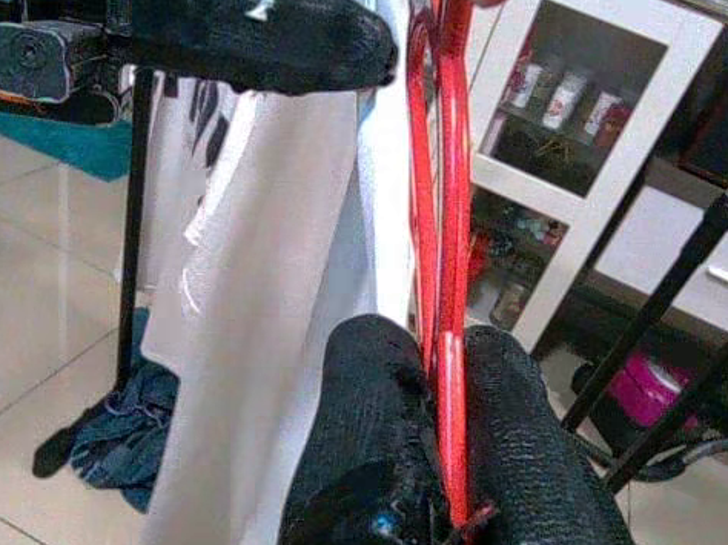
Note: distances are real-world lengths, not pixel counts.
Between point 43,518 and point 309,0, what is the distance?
96.5 cm

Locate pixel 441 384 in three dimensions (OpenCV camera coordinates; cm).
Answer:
(1.0, 1.4, 7.7)

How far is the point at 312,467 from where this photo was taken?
66mm

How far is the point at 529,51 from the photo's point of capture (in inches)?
45.58

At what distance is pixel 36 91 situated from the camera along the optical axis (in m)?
0.138

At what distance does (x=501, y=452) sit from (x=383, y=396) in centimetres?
1.4

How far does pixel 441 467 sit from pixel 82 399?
3.695 feet

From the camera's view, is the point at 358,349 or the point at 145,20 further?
the point at 145,20

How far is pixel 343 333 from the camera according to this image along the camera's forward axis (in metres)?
0.088

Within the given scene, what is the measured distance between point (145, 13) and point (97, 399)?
1.043 meters

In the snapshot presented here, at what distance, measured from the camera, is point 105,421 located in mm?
1000

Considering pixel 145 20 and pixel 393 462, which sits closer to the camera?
pixel 393 462

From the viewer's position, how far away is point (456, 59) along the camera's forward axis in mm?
93

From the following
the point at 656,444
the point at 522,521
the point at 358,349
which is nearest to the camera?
the point at 522,521

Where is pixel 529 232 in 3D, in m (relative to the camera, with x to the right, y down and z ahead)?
(0.344, -0.083, 1.294)

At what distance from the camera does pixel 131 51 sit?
0.158m

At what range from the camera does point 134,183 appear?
863mm
